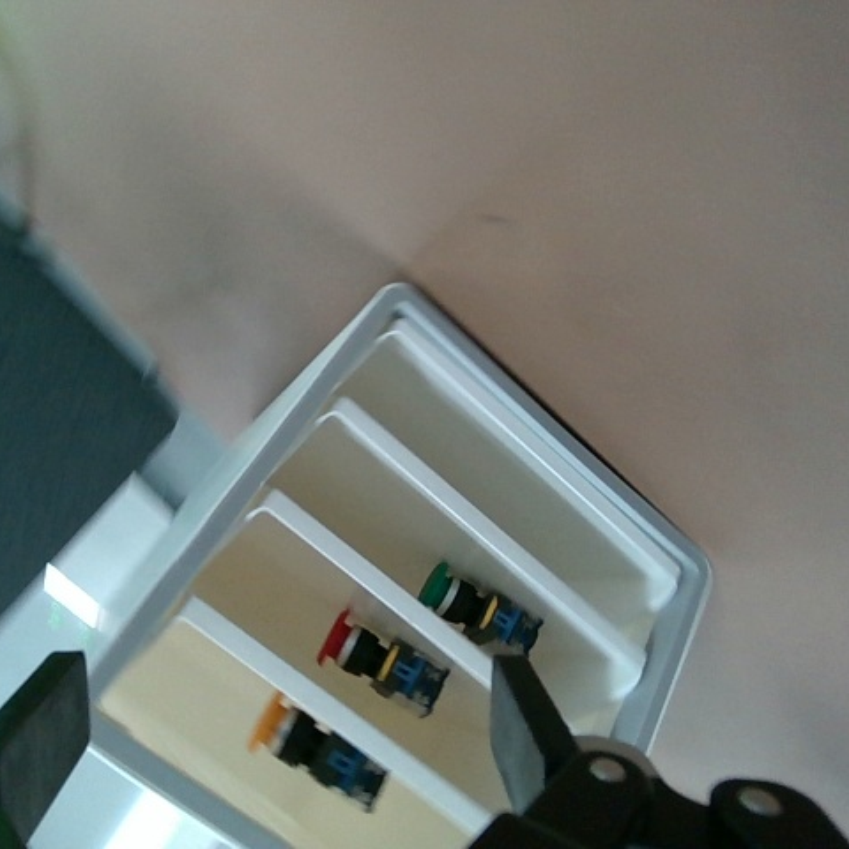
Which gripper side, left or right, should face the green-capped button @ (469, 605) for a sideways push, as the camera sees it?
Answer:
right
If someone wants to set a spoon beside the green-capped button @ (469, 605) on the same side as the gripper, which side, right or left, in the camera's view should they use?
Answer:
left
